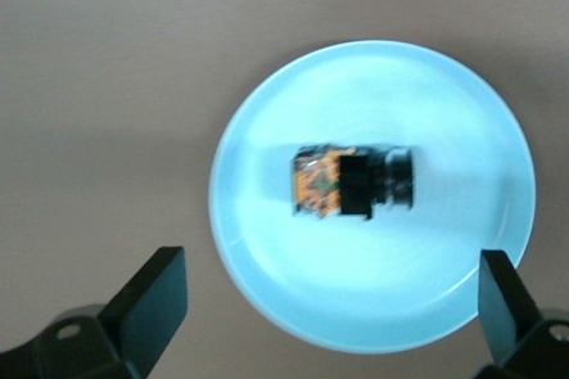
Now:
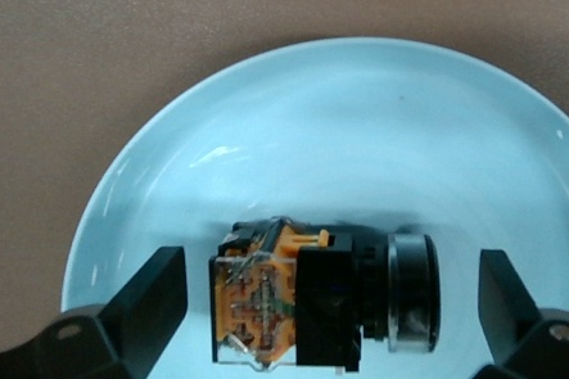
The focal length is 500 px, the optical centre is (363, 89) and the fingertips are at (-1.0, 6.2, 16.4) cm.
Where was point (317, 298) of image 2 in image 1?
[350, 178]
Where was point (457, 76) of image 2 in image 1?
[424, 61]
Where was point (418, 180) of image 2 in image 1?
[403, 120]
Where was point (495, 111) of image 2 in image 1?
[446, 80]
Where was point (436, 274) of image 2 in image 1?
[412, 169]
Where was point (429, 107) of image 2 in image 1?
[409, 79]
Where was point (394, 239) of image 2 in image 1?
[390, 151]
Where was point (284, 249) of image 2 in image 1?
[331, 156]
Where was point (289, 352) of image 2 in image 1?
[335, 211]
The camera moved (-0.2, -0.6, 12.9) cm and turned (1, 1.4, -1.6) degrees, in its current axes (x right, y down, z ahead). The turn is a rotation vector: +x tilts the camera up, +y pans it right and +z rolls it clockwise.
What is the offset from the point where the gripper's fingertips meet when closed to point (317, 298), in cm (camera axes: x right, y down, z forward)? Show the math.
Same point in image 1: (350, 178)
Lens distortion: small
Without the rotation = (350, 178) rotated by (-1, -1.4, 1.6) degrees = (335, 187)
Parallax in y = 187 - 298 = -111 px
Pixels from centre = 187 - 89 = 98 px
Depth = (focal length * move down - pixels from centre * move ahead) / parallax = (500 * (-0.6) - 98 * 12.9) / (-111) = (-300 - 1264.2) / (-111) = -1564.2 / (-111) = 14.1 cm
Right of the camera = (x - centre x) * depth / focal length = (317 - 363) * 14.1 / 500 = -1.3 cm
Down from the camera = (y - centre y) * depth / focal length = (298 - 89) * 14.1 / 500 = 5.9 cm
From the fingertips = (right, down, depth) - fingertips = (-1.3, 5.9, 14.1) - (-1.0, 6.2, 16.4) = (-0.3, -0.3, -2.3) cm
Between the fingers? yes
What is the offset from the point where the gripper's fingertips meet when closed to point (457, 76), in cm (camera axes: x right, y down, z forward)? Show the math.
Same point in image 1: (424, 61)
Lens distortion: small
Without the rotation = (424, 61) rotated by (-1, -1.4, 1.6) degrees = (412, 71)
Parallax in x = 412 - 457 = -45 px
Pixels from centre = 412 - 363 = 49 px
Depth = (focal length * move right - pixels from centre * move ahead) / parallax = (500 * (-0.2) - 49 * 12.9) / (-45) = (-100 - 632.1) / (-45) = -732.1 / (-45) = 16.3 cm
Right of the camera = (x - centre x) * depth / focal length = (457 - 363) * 16.3 / 500 = 3.1 cm
Down from the camera = (y - centre y) * depth / focal length = (76 - 89) * 16.3 / 500 = -0.4 cm
From the fingertips = (right, down, depth) - fingertips = (3.1, -0.4, 16.3) - (-1.0, 6.2, 16.4) = (4.1, -6.6, -0.1) cm
Between the fingers? no
